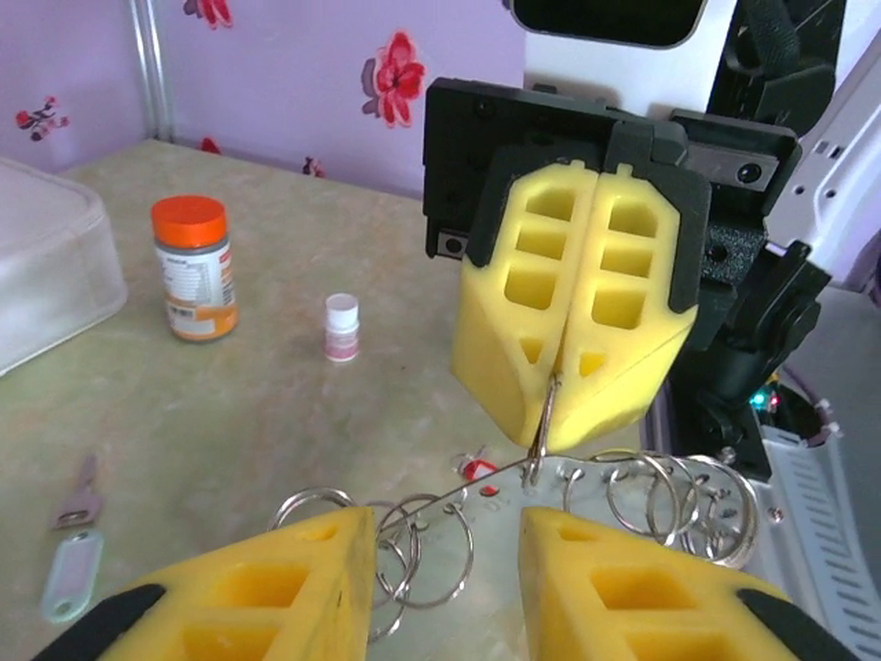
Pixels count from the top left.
<question>Would the left-right distance between the pale green key tag located at (x=65, y=595) and the tiny white cap located at (x=340, y=303) start shrinking if the pale green key tag located at (x=65, y=595) rolled toward the left of the picture?</question>
<answer>no</answer>
<question>Suppose the image were accidentally flipped horizontally. Would the tiny white cap located at (x=340, y=303) then show up to the right or left of the pale green key tag located at (x=65, y=595)?</question>
<answer>left</answer>
<question>Sweeping your gaze down the frame from its upper edge, which would you notice first, the tiny white cap located at (x=340, y=303) or the pale green key tag located at (x=65, y=595)?</question>
<answer>the tiny white cap</answer>
<question>Would the tiny silvery metal key located at (x=80, y=508) have to move rightward in the picture to reach its centre?</question>
<answer>yes</answer>
<question>After exchanging the positions of the pale green key tag located at (x=65, y=595) and the tiny white cap located at (x=340, y=303), would the camera see the tiny white cap located at (x=340, y=303) as the nearer of the two?</question>
<answer>yes</answer>
